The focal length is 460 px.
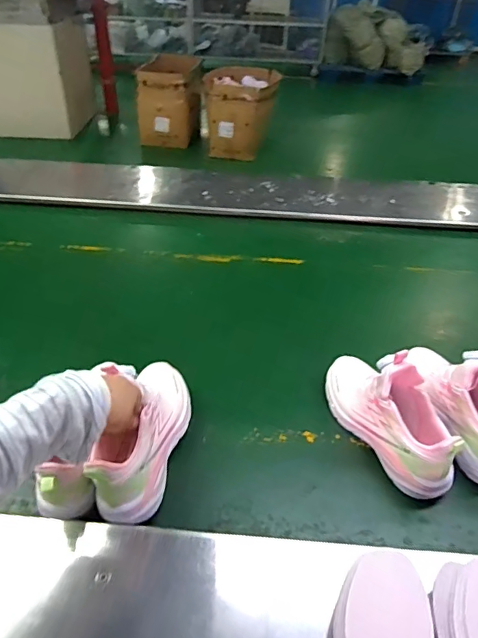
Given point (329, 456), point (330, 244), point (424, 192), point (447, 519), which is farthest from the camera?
point (424, 192)

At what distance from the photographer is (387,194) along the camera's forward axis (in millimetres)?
1238

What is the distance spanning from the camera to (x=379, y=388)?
623mm

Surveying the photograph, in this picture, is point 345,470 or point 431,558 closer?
point 431,558

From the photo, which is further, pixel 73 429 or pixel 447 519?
pixel 447 519

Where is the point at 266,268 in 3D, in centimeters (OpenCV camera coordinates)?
(6.1, -11.3, 99.8)

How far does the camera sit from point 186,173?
1.29 meters

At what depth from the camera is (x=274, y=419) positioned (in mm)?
704

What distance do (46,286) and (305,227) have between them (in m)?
0.60

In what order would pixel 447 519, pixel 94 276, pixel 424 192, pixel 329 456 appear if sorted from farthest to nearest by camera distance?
1. pixel 424 192
2. pixel 94 276
3. pixel 329 456
4. pixel 447 519

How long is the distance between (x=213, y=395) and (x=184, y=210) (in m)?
0.59

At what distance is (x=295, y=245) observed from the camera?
41.66 inches

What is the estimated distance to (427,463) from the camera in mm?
585

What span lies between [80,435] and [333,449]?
0.37 meters

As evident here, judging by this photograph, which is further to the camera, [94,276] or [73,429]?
[94,276]

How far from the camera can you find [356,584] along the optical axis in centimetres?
45.6

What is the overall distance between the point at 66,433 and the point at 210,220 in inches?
31.14

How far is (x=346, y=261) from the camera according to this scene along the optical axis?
1.00m

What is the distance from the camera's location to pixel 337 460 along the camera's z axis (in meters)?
0.66

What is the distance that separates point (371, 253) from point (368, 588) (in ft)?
2.34

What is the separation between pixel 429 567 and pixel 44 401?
0.42 m

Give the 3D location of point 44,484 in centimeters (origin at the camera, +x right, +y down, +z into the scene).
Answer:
(-21.1, 17.9, 51.6)

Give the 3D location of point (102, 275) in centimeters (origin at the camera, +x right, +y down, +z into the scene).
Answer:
(-28.6, -9.4, 97.0)
